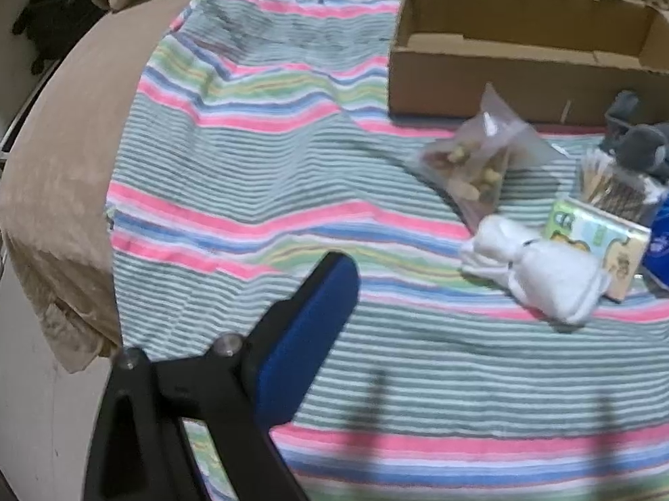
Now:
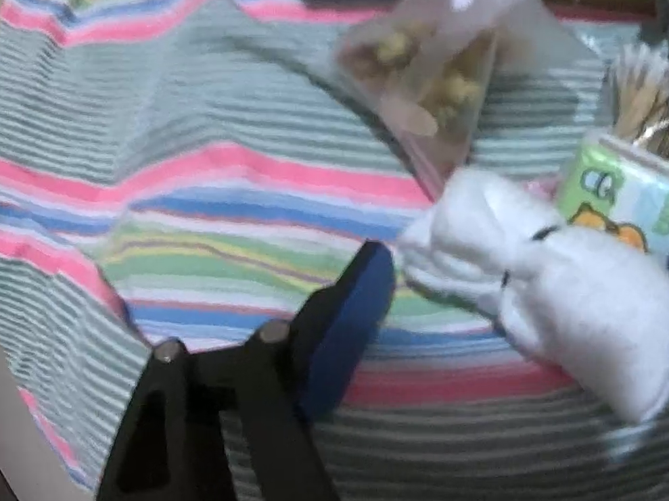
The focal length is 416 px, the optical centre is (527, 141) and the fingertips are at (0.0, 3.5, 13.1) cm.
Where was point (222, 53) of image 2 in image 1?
[345, 149]
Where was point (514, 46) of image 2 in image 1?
[518, 155]
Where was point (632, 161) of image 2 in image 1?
[581, 209]
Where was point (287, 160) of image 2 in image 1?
[394, 212]
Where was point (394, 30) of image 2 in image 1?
[457, 145]
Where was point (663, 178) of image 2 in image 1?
[598, 218]
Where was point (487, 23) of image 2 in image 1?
[504, 143]
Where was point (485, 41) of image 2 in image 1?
[503, 152]
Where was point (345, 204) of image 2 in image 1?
[428, 235]
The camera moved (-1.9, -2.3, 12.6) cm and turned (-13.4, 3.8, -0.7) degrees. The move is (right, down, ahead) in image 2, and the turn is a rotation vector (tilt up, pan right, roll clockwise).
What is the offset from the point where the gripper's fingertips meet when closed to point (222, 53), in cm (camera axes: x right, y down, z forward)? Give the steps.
Match in image 1: (345, 149)
Lens distortion: too large to triangulate
Estimated depth ≈ 13.7 cm
Right of the camera ≈ -12.8 cm
Down from the camera ≈ -3.7 cm
Offset = (right, down, depth) - fingertips = (-12.8, -3.7, 13.7) - (0.0, 3.5, 13.1) = (-12.8, -7.2, 0.6) cm
Between the fingers? no
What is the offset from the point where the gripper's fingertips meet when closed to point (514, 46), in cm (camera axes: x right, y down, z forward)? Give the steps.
Match in image 1: (518, 155)
Lens distortion: small
Without the rotation = (518, 155) rotated by (13.4, -3.8, 0.7) degrees = (490, 56)
Disparity in x = 490 - 514 = -24 px
Pixels from centre = 490 - 527 = -37 px
Depth = (focal length × move right - pixels from centre × move ahead) / disparity = (416 × (-1.9) - (-37) × 12.6) / (-24) = (-790.4 - (-466.2)) / (-24) = -324.2 / (-24) = 13.5 cm
Right of the camera = (x - centre x) × depth / focal length = (514 - 527) × 13.5 / 416 = -0.4 cm
Down from the camera = (y - centre y) × depth / focal length = (46 - 141) × 13.5 / 416 = -3.1 cm
Offset = (right, down, depth) - fingertips = (-0.4, -3.1, 13.5) - (0.0, 3.5, 13.1) = (-0.4, -6.6, 0.4) cm
Between the fingers? no
